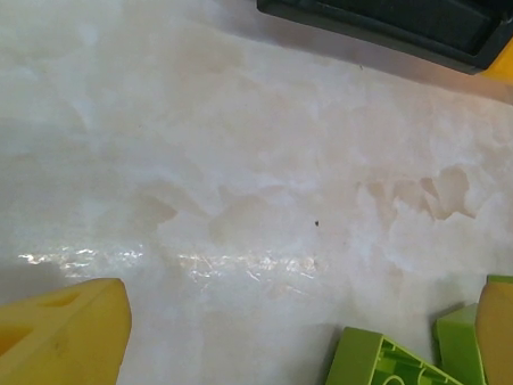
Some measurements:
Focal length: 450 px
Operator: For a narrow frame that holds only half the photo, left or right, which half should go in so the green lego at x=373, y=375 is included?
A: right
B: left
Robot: A
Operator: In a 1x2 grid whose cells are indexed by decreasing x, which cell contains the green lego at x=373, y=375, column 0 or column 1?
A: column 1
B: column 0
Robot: B
